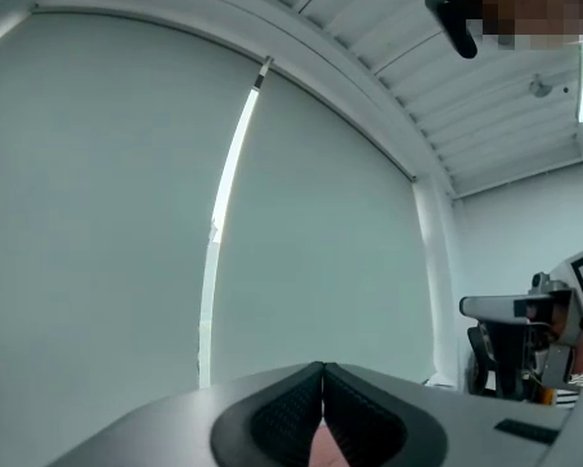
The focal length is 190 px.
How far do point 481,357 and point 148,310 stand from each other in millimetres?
2175

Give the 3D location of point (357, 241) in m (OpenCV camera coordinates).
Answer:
(0.355, 0.035, 1.018)

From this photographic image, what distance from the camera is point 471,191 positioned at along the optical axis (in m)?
1.987

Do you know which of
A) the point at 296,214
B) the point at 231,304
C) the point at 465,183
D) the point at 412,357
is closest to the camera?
the point at 231,304

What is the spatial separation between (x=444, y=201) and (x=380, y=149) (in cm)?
112.2

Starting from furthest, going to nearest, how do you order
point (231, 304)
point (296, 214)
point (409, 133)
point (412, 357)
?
point (409, 133) → point (412, 357) → point (296, 214) → point (231, 304)

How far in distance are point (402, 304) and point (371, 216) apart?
0.634m

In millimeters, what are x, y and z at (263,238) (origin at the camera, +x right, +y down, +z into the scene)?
(-102, 17, 708)

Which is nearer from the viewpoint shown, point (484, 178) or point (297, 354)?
point (297, 354)

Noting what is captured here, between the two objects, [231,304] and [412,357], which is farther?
[412,357]

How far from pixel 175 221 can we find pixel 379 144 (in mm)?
1598

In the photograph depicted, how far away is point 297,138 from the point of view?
3.238 ft

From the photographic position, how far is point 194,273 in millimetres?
543

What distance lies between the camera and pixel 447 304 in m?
1.277

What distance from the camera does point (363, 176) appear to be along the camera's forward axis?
126.3 cm

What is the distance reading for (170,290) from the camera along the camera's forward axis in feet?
1.610

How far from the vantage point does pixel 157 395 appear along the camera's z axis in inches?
14.26

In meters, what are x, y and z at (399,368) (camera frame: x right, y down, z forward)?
(0.682, 0.848, 0.924)

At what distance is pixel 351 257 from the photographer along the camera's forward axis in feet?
3.124

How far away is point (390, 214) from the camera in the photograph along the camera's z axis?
4.424 ft

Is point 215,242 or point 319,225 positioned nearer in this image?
point 215,242

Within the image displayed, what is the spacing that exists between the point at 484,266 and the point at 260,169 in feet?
8.983

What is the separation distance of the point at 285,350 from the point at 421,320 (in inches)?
49.46
